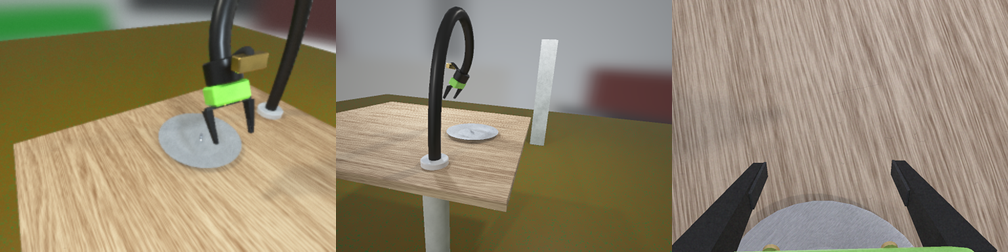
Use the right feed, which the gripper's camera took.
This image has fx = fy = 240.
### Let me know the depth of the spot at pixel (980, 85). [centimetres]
Roughly 29.9 cm.

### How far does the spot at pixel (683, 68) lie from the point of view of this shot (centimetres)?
Estimated at 33.2 cm.

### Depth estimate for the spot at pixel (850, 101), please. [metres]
Estimated at 0.308 m.

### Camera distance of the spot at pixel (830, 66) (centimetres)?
About 31.7 cm from the camera.

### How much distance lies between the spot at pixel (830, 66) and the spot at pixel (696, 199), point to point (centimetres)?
Looks like 24.2 cm.

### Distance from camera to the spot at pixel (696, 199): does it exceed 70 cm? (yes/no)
no

